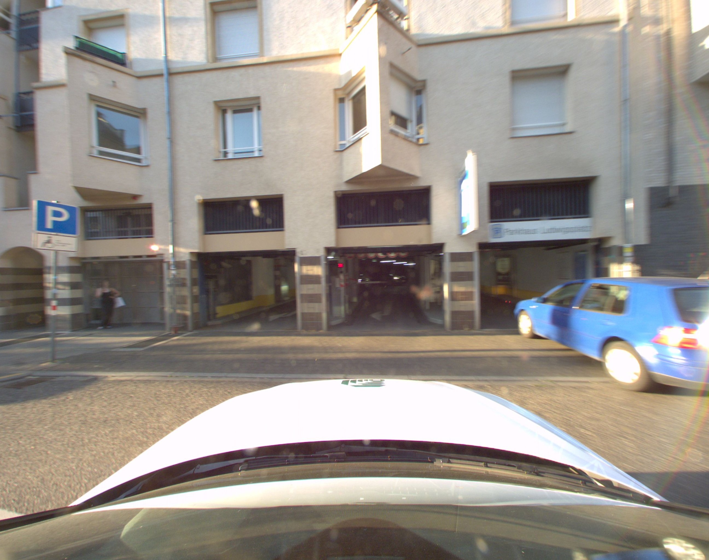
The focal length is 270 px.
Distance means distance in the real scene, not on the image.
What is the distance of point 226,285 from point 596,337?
12.6 m

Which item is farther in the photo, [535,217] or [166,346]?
[535,217]

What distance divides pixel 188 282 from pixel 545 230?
9.84 m

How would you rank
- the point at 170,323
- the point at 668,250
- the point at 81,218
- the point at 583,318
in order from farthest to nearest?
the point at 170,323 → the point at 668,250 → the point at 81,218 → the point at 583,318

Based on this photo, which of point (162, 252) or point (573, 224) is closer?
point (573, 224)

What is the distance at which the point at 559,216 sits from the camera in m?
6.86

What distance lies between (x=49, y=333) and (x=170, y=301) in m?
3.20

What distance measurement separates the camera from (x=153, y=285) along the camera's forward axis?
9447mm

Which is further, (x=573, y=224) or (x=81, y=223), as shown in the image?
(x=573, y=224)

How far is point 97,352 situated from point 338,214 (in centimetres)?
648

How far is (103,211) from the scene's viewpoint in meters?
9.45

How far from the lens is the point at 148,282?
9487mm

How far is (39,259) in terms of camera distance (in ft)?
31.4

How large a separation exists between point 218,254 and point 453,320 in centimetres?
704

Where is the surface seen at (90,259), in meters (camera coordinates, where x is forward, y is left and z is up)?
(9.68, 9.80, 0.67)

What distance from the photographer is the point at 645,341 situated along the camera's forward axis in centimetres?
322

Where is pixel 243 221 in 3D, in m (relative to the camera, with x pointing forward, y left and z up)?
(9.24, 4.06, 1.94)

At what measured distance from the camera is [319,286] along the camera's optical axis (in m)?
7.28

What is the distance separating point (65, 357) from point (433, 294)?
11183 millimetres

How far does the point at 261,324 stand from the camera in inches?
337

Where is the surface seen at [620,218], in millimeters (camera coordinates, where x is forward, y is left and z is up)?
(6475, -6372, 1438)

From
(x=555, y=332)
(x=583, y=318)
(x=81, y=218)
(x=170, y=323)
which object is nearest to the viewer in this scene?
(x=583, y=318)

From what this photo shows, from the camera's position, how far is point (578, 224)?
6742 mm
